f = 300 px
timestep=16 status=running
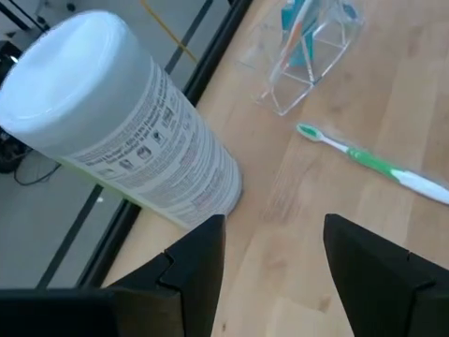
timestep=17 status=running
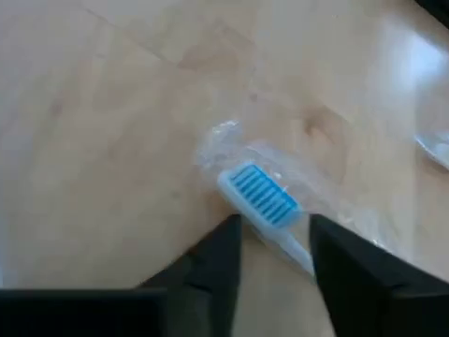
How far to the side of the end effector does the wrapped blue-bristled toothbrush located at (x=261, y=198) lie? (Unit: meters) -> Left: 0.004 metres.
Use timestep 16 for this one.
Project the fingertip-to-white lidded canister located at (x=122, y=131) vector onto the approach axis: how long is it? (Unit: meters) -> About 0.098 metres.
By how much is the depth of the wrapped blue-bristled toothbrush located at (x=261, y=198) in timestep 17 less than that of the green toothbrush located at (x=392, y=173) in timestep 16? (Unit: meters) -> 0.184 metres.
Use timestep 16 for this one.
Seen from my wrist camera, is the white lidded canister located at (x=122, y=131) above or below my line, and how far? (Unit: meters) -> Up: 0.012 metres.
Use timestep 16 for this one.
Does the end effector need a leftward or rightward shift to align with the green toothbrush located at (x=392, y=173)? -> Right.
